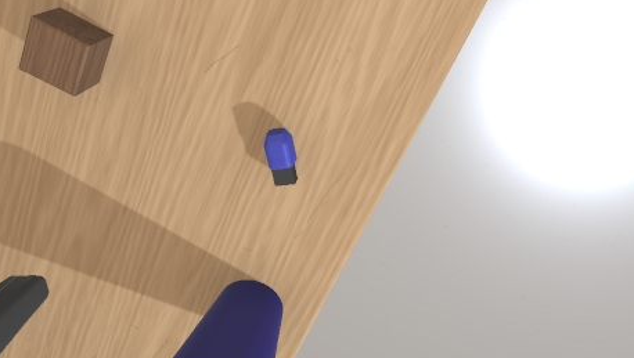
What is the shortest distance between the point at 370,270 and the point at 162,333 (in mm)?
939

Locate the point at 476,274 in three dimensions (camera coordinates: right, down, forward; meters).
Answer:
(0.363, 0.216, 1.383)

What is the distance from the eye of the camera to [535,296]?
138.2cm

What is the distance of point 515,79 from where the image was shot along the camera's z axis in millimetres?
1200

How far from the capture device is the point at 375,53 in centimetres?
40.2

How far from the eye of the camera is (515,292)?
4.548ft

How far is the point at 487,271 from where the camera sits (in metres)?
1.376

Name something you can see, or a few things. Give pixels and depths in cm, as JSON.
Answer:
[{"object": "plug", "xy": [281, 156], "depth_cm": 41.8}, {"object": "block", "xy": [65, 50], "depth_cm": 39.8}, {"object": "cup", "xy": [223, 344], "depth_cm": 40.2}]

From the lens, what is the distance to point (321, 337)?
1521 millimetres

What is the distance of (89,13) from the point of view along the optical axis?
42.3 centimetres

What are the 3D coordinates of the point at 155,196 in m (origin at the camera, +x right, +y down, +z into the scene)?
(-0.113, 0.014, 0.469)

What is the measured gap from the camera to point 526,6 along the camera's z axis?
1.146 meters
